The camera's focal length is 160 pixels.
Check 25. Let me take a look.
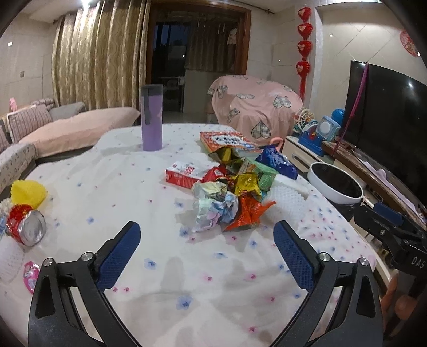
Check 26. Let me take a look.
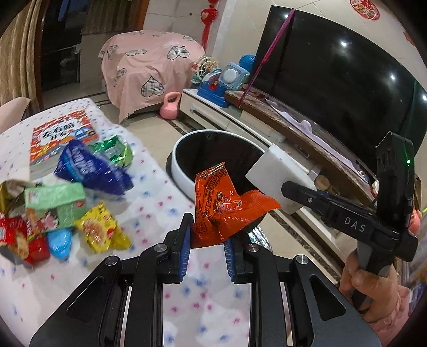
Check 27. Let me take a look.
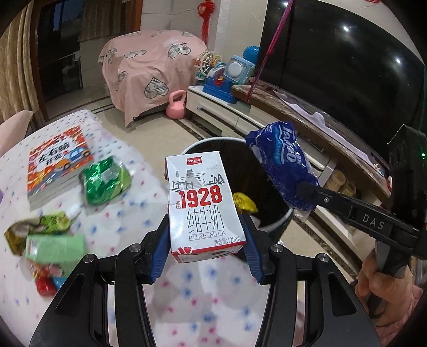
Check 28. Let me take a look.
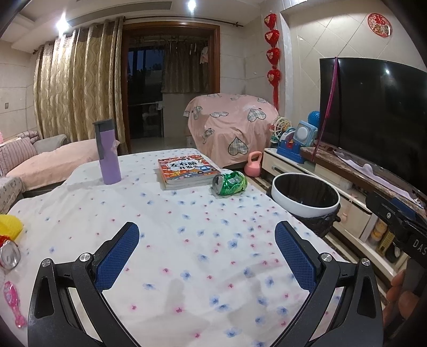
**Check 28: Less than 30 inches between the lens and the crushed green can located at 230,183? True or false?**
True.

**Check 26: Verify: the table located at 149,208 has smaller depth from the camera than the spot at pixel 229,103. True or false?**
True.

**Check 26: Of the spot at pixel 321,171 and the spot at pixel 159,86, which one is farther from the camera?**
The spot at pixel 159,86.

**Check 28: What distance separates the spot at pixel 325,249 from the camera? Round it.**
8 inches.

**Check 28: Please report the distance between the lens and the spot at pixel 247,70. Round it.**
83 inches.

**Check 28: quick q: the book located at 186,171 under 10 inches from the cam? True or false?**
False.

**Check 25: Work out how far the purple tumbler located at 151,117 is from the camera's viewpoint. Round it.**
16 inches.

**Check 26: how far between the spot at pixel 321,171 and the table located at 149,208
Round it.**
36 inches.

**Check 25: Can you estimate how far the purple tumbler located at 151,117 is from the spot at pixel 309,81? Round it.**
68 inches.

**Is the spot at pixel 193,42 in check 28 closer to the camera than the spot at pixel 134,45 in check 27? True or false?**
False.

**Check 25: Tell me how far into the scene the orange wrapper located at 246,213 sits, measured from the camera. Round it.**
9 inches.

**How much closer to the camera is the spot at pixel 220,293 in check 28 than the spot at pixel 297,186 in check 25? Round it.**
4 inches.

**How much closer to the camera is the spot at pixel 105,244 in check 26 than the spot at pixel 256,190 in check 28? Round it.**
11 inches.

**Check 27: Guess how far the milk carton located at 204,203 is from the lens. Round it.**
4 inches.

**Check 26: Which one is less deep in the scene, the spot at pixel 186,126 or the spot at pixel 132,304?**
The spot at pixel 132,304.

